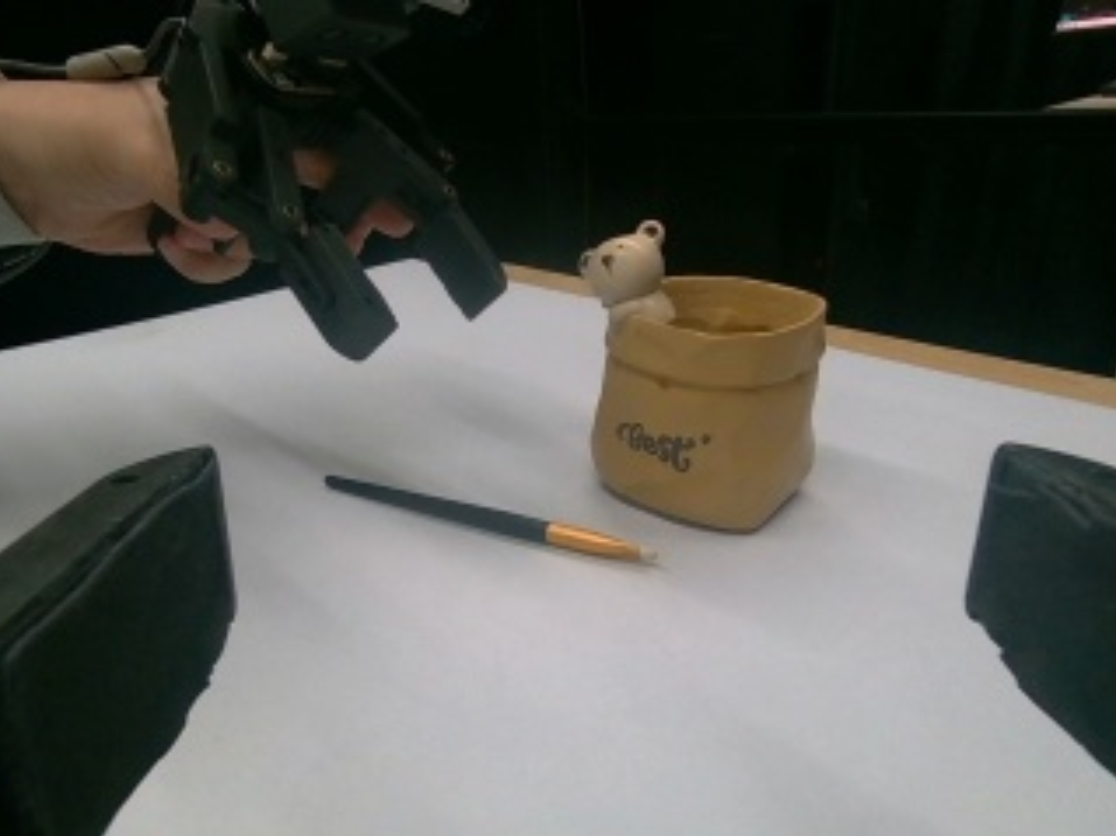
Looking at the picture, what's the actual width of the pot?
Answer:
Around 7.7 centimetres, I'd say.
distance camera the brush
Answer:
Around 28.8 centimetres.
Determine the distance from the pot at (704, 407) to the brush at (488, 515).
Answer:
Close to 9.1 centimetres.
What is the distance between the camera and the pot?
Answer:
25.9 centimetres from the camera.
